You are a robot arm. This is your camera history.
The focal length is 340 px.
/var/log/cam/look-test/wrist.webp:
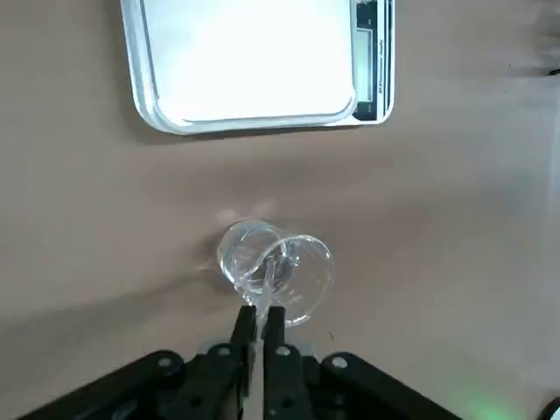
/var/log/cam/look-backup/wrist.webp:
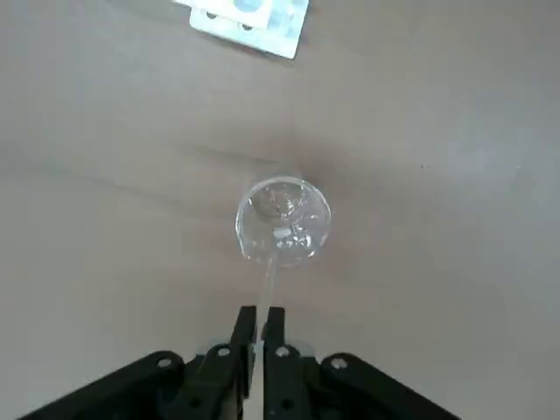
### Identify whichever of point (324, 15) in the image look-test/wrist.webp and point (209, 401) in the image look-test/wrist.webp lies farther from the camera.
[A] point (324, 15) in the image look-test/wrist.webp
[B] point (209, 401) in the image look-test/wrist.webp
A

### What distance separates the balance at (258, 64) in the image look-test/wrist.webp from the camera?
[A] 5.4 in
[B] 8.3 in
B

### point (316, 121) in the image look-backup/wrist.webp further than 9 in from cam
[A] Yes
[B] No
A

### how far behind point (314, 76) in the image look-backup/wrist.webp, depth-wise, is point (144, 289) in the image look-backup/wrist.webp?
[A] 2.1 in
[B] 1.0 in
A

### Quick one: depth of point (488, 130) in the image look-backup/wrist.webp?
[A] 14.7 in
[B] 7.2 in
A

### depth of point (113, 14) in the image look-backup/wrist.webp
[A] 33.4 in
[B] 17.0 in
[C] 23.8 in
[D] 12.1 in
D

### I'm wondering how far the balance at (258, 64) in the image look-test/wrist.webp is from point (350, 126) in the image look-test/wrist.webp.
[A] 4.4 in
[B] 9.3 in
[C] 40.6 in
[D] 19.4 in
A

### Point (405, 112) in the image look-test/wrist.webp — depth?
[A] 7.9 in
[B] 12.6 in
B

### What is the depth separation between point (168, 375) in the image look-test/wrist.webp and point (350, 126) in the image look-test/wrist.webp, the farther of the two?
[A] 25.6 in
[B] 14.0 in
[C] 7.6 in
C

